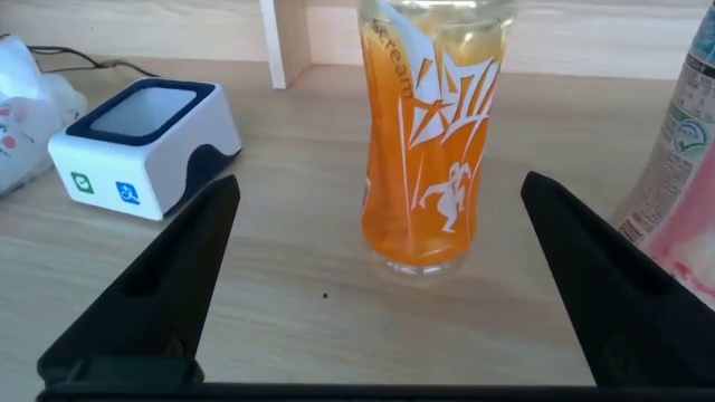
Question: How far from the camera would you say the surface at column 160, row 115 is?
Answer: 28.3 cm

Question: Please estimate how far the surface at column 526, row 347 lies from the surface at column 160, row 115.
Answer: 30.0 cm

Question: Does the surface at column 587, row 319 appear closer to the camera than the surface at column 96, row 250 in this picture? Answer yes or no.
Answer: Yes

